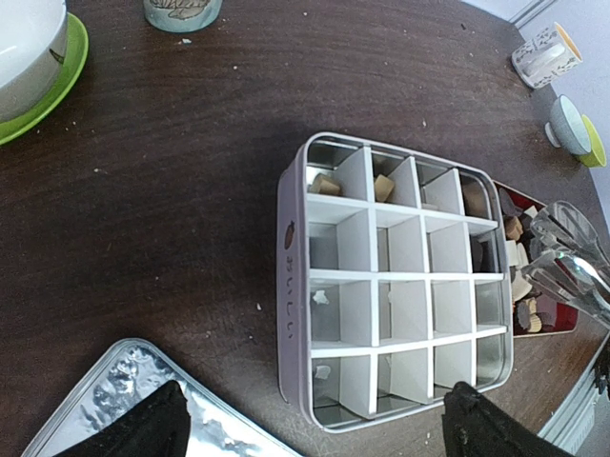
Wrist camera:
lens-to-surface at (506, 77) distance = 436 mm
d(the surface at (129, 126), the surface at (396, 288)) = 239 mm
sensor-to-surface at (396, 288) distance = 239 mm
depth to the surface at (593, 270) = 162 mm
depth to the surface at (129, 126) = 204 mm
